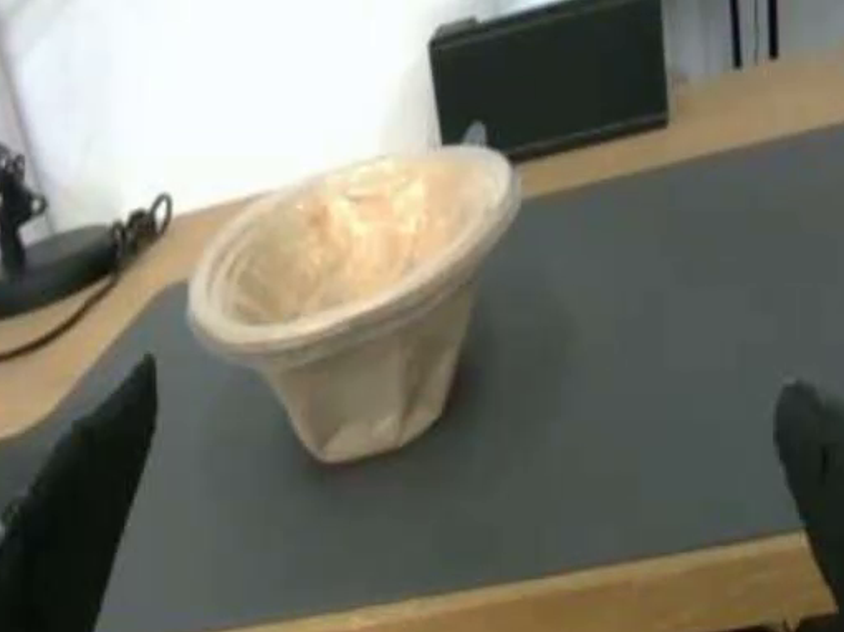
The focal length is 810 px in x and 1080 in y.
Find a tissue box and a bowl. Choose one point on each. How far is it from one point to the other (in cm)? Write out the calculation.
Tissue box: pixel (570, 73), depth ≈ 67.9 cm
Bowl: pixel (354, 359), depth ≈ 31.3 cm
Difference in the image plane ≈ 25.6 cm
Depth difference = 67.9 − 31.3 = 36.6 cm
Straight-line distance = √(difference in the image plane² + depth difference²) = √(25.6² + 36.6²) = 44.7 cm
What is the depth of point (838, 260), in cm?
40.2
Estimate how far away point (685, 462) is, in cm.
30.4
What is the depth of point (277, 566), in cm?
31.9
